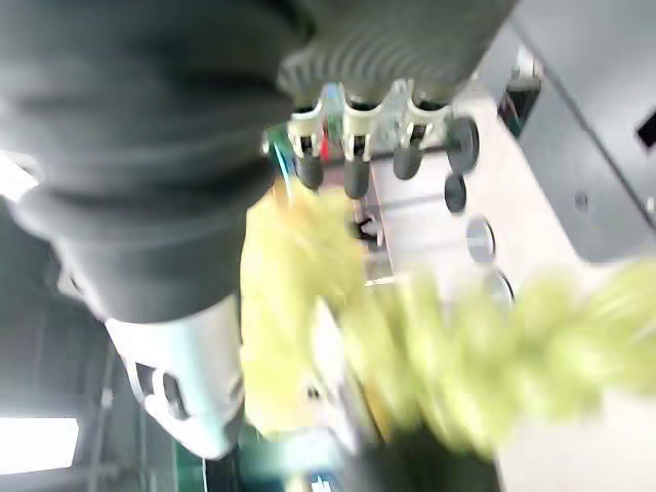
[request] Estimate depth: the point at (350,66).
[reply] 2.8 in, roughly.
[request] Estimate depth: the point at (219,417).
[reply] 5.2 in, roughly.
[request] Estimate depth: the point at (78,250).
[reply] 2.8 in, roughly.
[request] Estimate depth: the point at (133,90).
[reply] 1.7 in, roughly.
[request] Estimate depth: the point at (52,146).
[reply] 1.9 in, roughly.
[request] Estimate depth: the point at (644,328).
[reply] 4.7 in, roughly.
